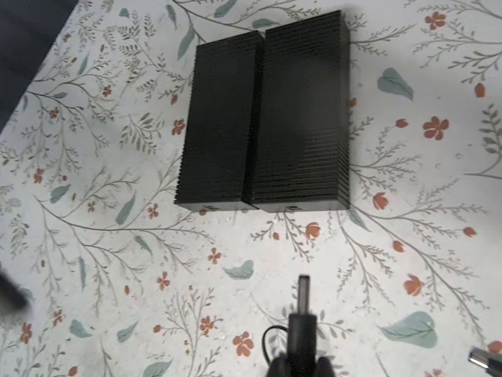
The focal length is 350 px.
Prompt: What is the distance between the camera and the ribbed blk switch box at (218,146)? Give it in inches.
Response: 10.9 in

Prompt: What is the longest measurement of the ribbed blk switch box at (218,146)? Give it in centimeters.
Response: 14.1 cm

